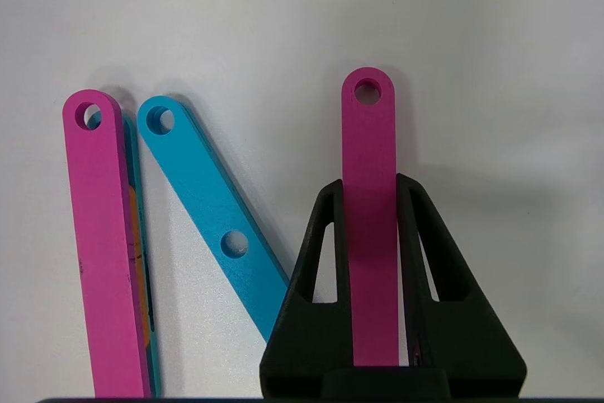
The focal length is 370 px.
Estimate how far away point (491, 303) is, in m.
0.13
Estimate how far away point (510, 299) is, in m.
0.13
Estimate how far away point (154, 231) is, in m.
0.14
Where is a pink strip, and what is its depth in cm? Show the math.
Pixel: (95, 146)
Edge pixels: (77, 247), (133, 241)
Size in the image = sqrt((133 - 77)**2 + (247 - 241)**2) = 56 px
Actual size ~ 2.0 cm
Depth = focal length * actual size / size in the image = 370 * 2.0 / 56 = 13.2 cm
